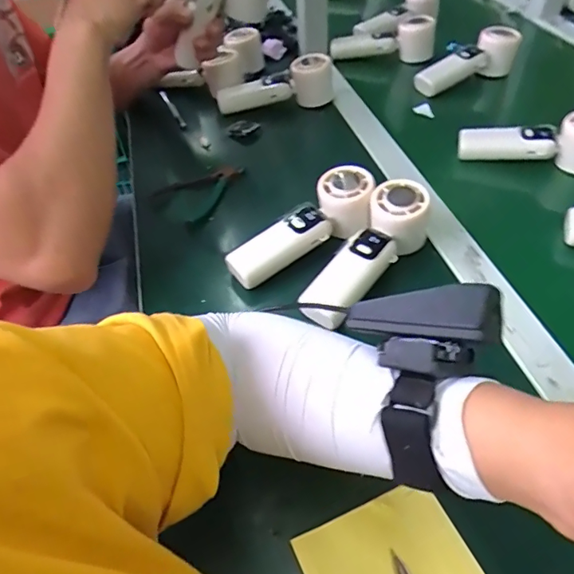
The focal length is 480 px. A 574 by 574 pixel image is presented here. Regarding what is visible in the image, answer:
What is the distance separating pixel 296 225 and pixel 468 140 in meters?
0.256

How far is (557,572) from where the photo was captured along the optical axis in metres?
0.483

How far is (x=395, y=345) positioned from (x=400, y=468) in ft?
0.188

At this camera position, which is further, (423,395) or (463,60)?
(463,60)

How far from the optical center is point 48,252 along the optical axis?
0.395 metres

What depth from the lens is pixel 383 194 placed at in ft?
1.495

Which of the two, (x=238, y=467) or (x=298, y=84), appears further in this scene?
(x=298, y=84)

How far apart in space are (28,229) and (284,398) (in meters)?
0.269

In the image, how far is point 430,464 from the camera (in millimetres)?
217

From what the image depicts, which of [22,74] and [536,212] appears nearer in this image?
[536,212]

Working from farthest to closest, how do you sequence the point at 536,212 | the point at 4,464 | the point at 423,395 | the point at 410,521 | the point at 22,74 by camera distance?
the point at 22,74, the point at 536,212, the point at 410,521, the point at 423,395, the point at 4,464

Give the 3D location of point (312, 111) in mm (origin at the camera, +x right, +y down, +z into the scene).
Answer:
(36, -250, 678)

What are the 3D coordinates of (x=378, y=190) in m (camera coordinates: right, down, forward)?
(0.088, -0.093, 0.458)

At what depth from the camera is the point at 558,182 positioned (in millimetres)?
568

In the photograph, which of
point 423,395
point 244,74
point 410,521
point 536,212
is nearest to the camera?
point 423,395

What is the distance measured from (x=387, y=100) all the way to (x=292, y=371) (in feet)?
2.237

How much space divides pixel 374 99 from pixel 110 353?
28.65 inches

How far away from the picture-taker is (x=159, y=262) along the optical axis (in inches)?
20.42

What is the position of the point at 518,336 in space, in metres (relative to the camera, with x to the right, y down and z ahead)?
(0.197, 0.042, 0.404)

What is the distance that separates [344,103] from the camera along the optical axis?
0.676 meters

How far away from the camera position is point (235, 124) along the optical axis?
659mm

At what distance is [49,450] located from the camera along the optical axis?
0.575ft

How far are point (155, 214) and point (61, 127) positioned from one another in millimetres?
160
